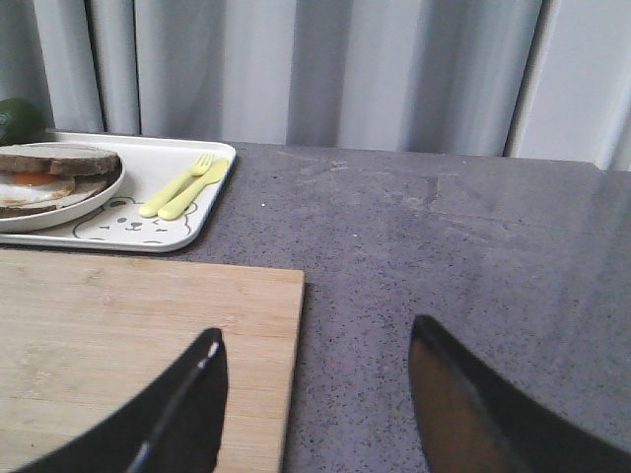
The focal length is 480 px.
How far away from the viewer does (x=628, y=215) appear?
57.4cm

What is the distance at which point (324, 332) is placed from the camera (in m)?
0.383

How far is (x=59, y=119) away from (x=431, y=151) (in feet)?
1.881

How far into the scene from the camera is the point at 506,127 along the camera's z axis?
70.9 cm

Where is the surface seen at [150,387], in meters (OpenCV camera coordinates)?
(-0.028, 0.029, 0.086)

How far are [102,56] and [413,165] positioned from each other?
46.7 centimetres

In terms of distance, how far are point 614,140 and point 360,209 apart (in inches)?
15.40

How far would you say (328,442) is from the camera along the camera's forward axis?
11.78 inches

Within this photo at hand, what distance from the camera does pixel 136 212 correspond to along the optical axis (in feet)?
1.731

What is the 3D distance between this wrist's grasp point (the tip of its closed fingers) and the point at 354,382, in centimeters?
23.9

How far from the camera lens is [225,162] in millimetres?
635

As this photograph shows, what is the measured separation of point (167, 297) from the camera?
0.386 meters

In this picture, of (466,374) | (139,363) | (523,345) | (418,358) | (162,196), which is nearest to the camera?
(466,374)

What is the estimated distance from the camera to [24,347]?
1.099 feet

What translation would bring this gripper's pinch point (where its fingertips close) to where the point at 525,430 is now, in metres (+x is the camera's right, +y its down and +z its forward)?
(0.027, -0.003, -0.048)

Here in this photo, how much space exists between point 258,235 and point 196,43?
1.166 ft

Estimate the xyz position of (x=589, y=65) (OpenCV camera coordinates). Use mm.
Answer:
(364, -210, 644)

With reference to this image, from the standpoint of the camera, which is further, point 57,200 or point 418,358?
point 57,200

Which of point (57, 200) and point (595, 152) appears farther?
point (595, 152)

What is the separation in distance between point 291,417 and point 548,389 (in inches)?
7.17

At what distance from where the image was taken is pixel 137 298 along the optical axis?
384 mm

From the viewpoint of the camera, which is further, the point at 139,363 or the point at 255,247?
the point at 255,247

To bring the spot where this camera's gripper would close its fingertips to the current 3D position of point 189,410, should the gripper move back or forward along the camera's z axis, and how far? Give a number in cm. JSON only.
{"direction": "back", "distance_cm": 3.4}

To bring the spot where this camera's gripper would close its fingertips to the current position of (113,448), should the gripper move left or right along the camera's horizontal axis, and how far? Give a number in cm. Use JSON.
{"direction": "left", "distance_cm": 3.0}

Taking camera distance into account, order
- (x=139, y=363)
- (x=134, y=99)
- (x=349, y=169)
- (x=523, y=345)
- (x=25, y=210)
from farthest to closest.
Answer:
1. (x=134, y=99)
2. (x=349, y=169)
3. (x=25, y=210)
4. (x=523, y=345)
5. (x=139, y=363)

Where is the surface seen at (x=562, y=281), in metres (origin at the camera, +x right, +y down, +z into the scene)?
(0.233, 0.052, 0.456)

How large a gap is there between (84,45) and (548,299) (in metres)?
0.663
